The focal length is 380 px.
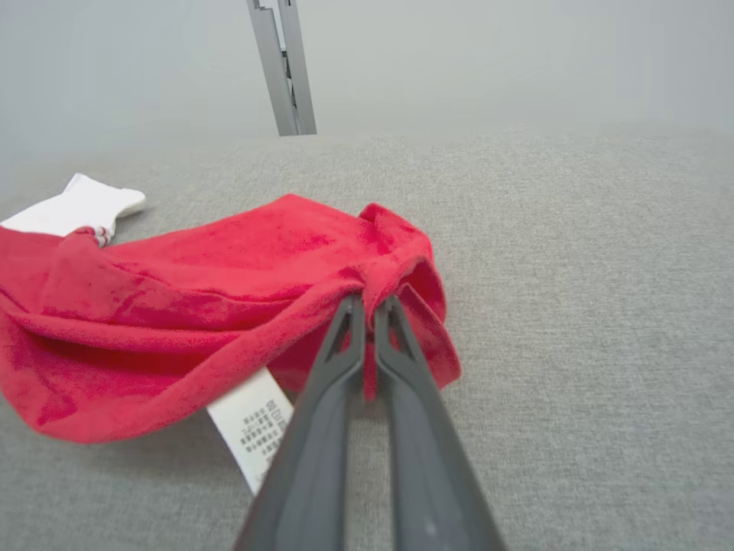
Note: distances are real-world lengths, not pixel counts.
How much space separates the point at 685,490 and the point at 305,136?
40.7 centimetres

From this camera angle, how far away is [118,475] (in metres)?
0.159

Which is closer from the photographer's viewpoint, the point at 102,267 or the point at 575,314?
the point at 102,267

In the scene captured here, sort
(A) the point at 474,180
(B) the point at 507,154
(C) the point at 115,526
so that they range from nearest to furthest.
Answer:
(C) the point at 115,526, (A) the point at 474,180, (B) the point at 507,154

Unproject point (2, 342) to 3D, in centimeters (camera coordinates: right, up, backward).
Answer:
(-14.4, -2.7, -14.1)

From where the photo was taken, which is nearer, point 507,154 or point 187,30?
point 507,154

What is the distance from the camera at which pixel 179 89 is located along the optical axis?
698mm

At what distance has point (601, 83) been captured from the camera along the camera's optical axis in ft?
2.125

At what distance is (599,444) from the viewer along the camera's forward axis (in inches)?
6.06

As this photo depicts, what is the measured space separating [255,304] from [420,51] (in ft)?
2.105

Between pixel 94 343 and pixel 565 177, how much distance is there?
1.068 ft

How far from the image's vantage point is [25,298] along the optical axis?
0.163 meters

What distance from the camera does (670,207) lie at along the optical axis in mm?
264

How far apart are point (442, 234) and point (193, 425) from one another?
18.1cm

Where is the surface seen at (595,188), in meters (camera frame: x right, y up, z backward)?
(0.171, 0.065, -0.286)

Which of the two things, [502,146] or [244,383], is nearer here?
[244,383]

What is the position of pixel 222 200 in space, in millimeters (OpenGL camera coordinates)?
(-119, 62, -307)

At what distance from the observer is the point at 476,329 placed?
19.5 centimetres

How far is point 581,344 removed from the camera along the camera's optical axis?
0.186 m

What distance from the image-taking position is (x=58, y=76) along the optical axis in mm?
690

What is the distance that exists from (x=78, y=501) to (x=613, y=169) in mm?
405

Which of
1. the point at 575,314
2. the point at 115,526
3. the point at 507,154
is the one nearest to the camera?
the point at 115,526

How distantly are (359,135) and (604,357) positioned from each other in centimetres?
31.7
